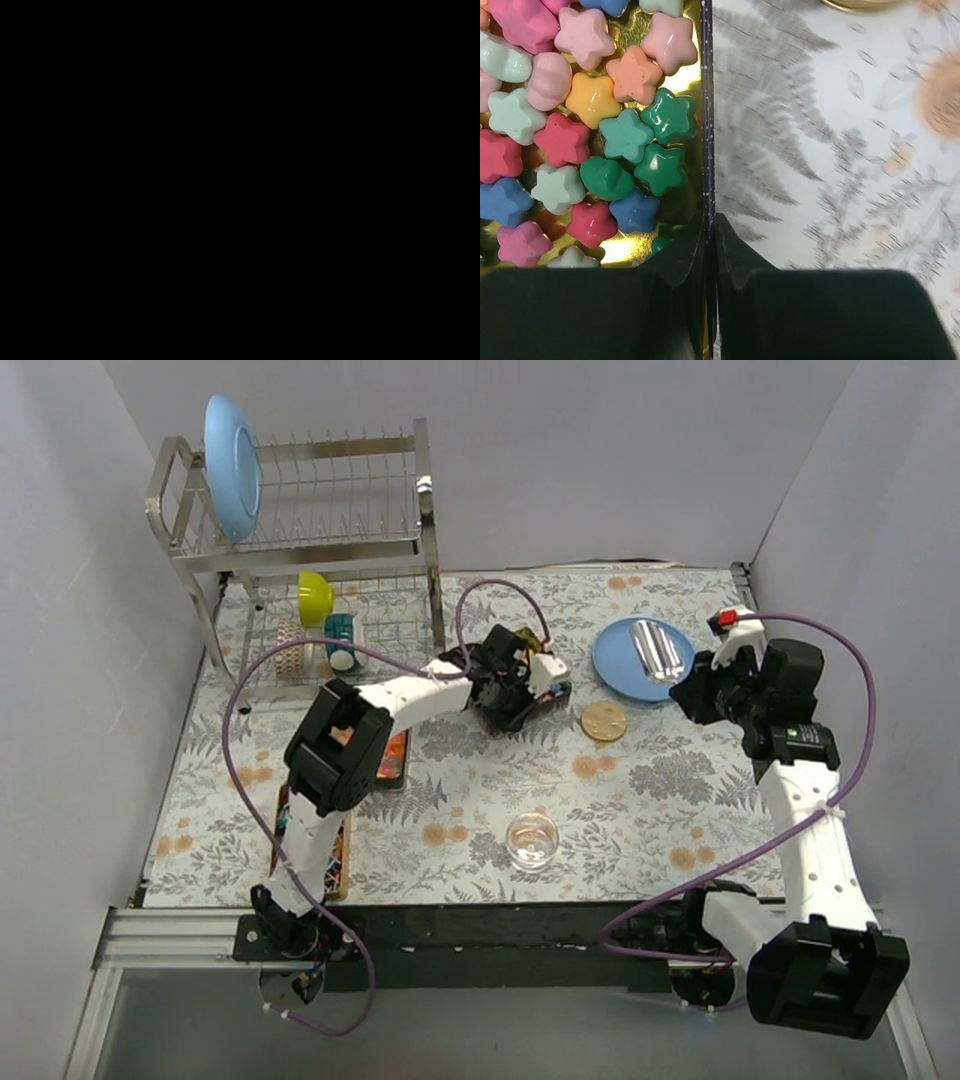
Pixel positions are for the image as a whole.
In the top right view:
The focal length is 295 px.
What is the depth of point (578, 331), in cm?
2.9
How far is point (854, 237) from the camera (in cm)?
16.7
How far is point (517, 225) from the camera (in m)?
0.135
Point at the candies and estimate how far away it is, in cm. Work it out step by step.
Pixel: (593, 113)
Endpoints: (572, 79), (614, 116)
Size in the image = sqrt((614 - 572)**2 + (116 - 79)**2) = 56 px
Physical size ~ 2.3 cm
Depth = focal length * physical size / size in the image = 295 * 2.3 / 56 = 12.1 cm
